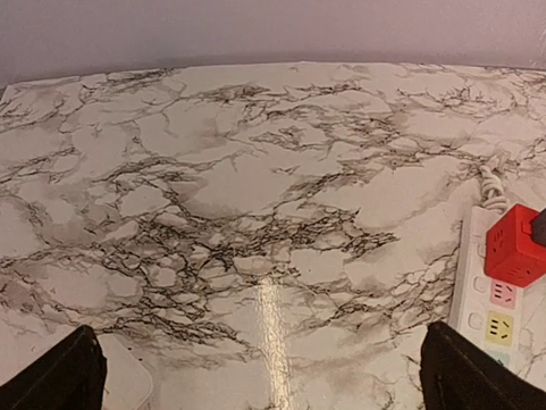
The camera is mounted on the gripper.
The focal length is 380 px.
Forward distance along the gripper's pointing direction, fingertips to the red cube at (517, 260)? Report lengths in cm. 17.1 centimetres
From the wrist camera view, is the red cube at (517, 260) on the gripper's left side? (Y/N) N
